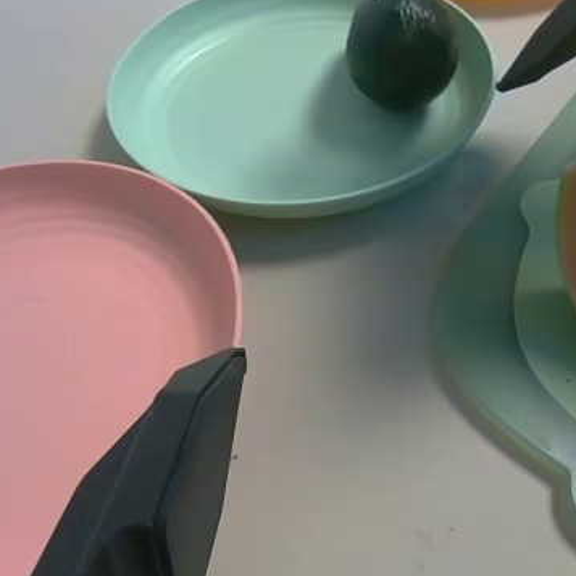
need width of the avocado approximately 5.9 centimetres
